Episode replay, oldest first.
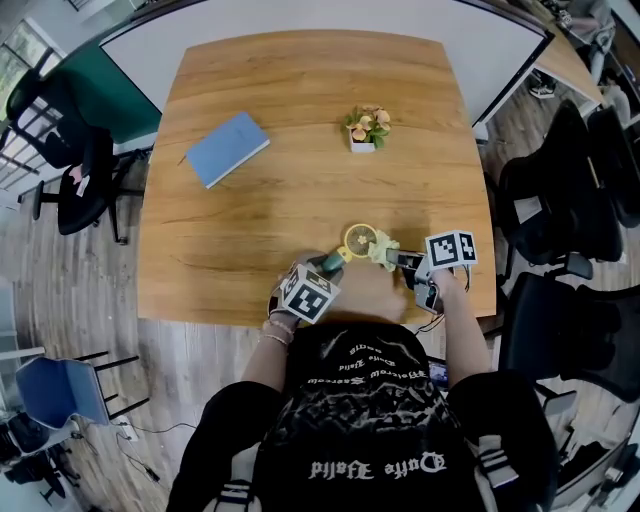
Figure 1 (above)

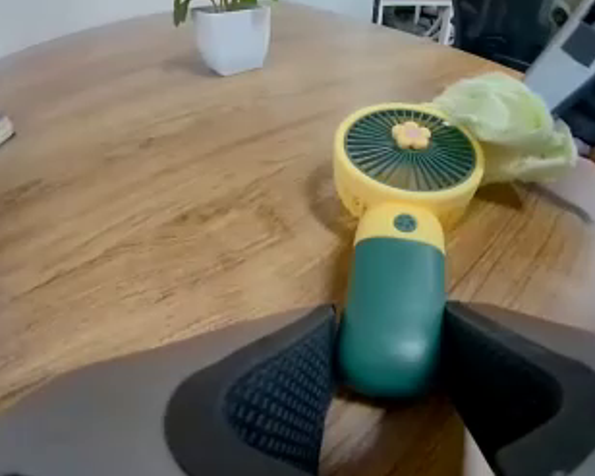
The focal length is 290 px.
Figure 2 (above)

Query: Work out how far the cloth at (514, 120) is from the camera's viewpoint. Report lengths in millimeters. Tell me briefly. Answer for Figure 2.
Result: 109 mm from the camera.
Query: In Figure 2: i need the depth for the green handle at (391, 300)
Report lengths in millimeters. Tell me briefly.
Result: It's 97 mm away.
